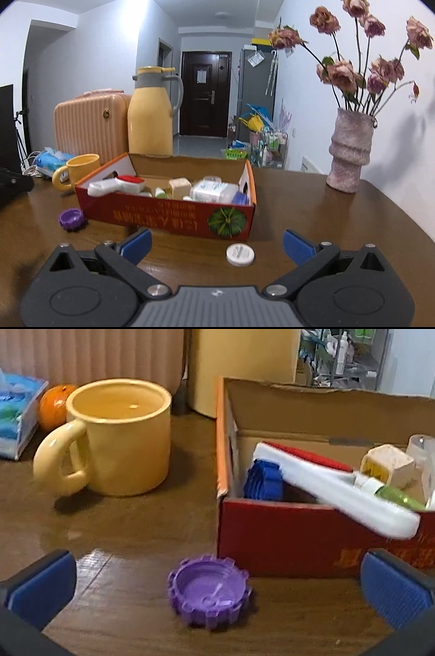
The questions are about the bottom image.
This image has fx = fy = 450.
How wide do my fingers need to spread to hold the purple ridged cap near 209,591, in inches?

2.1 in.

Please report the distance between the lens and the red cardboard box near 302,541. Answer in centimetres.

30.3 cm.

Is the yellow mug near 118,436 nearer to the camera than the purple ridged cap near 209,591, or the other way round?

The purple ridged cap.

